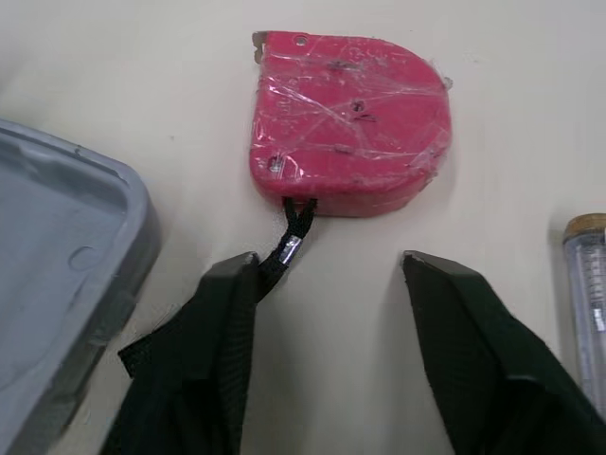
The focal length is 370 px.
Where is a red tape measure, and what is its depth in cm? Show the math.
Position in the image: (350, 124)
Edge pixels: (251, 126), (450, 131)
Size in pixels = sqrt((450 - 251)^2 + (131 - 126)^2) = 199 px
True size: about 5.6 cm
Depth = focal length * true size / size in pixels = 370 * 5.6 / 199 = 10.4 cm
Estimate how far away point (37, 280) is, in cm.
9.6
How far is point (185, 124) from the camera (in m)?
0.125
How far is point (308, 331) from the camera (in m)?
0.096
